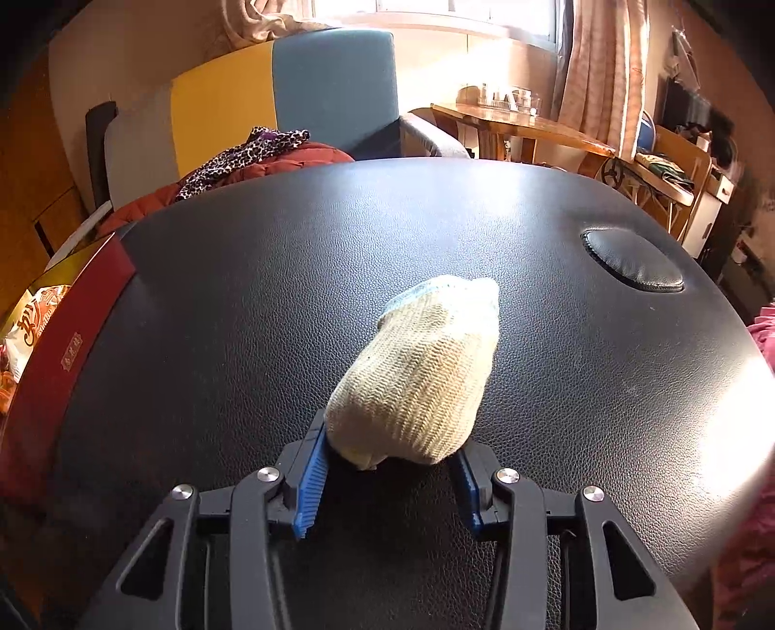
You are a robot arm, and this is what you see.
For my lab report, what is the width of the rolled cream knitted sock near (426, 373)?
A) 2 cm
B) 4 cm
B) 4 cm
how far away is the wooden table near (523, 123) from the camera in this shot
A) 63 cm
B) 134 cm
A) 63 cm
Of the black table near (339, 232) and the red jacket near (301, 157), which sits deeper in the scene?
A) the black table
B) the red jacket
B) the red jacket
What is the true 3D distance from the red jacket near (301, 157) to the wooden table near (523, 123)?
A) 264 cm
B) 64 cm
C) 536 cm
D) 130 cm
B) 64 cm
